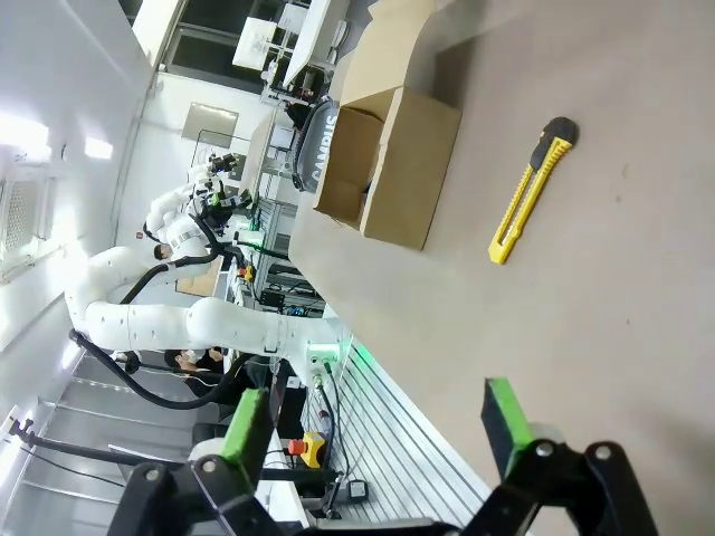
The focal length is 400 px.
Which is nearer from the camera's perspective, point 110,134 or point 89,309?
point 89,309

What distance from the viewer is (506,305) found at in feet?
1.138

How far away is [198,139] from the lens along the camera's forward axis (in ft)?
18.107

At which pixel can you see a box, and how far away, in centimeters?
(390,168), 44.7 centimeters

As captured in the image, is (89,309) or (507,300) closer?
(507,300)

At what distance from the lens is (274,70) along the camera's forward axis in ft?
14.140

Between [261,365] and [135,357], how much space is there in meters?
0.866

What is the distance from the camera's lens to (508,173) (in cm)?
37.0

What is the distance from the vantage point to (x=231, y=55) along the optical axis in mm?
5311

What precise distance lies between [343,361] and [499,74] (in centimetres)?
75.8

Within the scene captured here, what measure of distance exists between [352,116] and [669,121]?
1.680ft

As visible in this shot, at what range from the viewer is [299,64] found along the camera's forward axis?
1.708 meters

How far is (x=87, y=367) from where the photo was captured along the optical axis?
4.026m

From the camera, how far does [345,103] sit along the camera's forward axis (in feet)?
2.003

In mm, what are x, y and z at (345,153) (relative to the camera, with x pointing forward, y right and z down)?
(656, -20, -208)

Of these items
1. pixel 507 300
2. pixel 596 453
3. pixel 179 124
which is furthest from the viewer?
pixel 179 124

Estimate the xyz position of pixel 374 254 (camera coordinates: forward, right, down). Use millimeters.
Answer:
(624, 26, -36)

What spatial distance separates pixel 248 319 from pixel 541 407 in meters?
0.729
